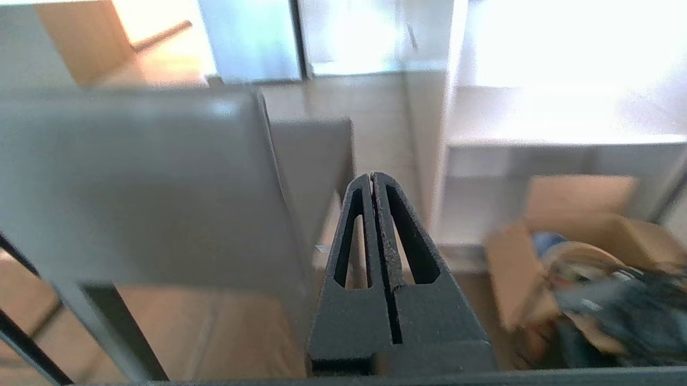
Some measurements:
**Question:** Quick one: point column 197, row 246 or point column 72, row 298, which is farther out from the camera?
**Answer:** Of point column 72, row 298 and point column 197, row 246, the more remote from the camera is point column 72, row 298.

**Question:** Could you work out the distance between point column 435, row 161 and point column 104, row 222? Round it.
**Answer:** Point column 104, row 222 lies at a distance from point column 435, row 161 of about 30 inches.

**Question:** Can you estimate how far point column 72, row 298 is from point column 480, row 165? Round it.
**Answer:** The estimated distance from point column 72, row 298 to point column 480, row 165 is 47 inches.

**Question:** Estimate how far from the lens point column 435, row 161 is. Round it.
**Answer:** From where the picture was taken, point column 435, row 161 is about 36 inches away.

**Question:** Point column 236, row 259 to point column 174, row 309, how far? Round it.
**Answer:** The direct distance between point column 236, row 259 and point column 174, row 309 works out to 33 inches.

